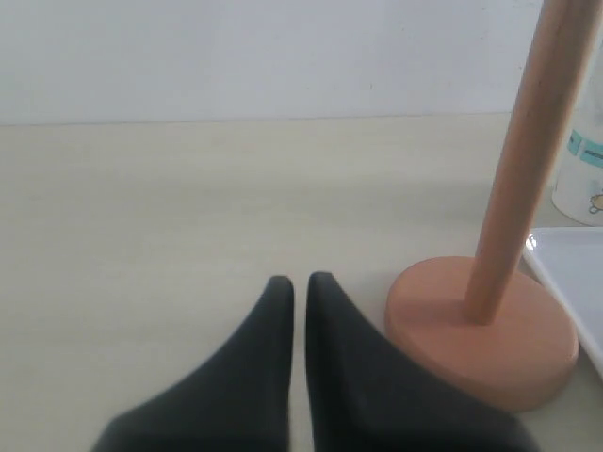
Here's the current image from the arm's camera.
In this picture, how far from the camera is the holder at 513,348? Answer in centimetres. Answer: 30.7
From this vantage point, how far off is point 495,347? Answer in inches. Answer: 12.2
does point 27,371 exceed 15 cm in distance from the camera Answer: yes
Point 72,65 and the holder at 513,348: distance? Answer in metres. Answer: 0.603
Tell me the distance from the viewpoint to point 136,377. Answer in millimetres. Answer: 315
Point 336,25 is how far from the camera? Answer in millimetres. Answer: 598
